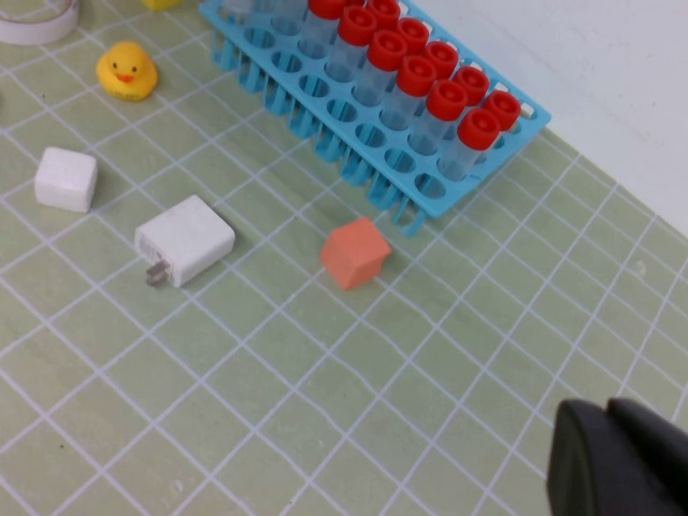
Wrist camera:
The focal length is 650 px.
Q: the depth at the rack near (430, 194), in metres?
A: That's 0.513 metres.
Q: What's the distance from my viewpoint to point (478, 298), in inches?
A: The depth is 20.3 inches.
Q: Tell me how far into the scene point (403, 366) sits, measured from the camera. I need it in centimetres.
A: 46.3 centimetres.
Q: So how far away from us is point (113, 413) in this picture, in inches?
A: Depth: 15.1 inches.
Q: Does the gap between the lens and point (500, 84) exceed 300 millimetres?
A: Yes
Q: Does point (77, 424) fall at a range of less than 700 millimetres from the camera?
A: Yes
